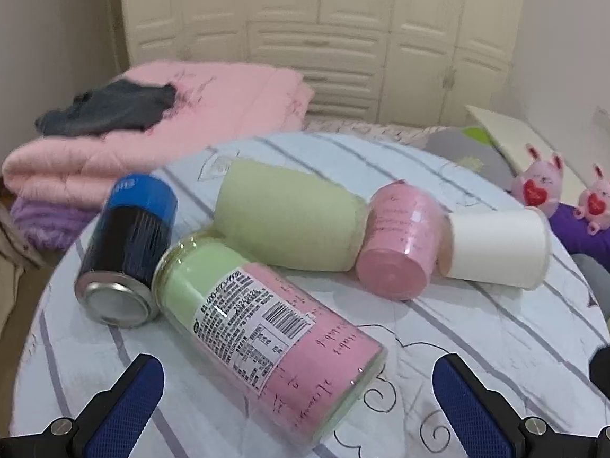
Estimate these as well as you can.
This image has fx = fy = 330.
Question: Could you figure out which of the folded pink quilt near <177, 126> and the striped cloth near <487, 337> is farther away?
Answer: The folded pink quilt.

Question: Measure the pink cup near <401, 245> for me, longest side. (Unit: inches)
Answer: Approx. 3.5in.

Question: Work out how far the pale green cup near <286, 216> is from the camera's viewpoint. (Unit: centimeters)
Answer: Approx. 22.3cm.

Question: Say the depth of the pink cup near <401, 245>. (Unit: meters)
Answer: Approx. 0.212m.

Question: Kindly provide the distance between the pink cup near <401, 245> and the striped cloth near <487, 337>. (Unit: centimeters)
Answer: Approx. 10.5cm.

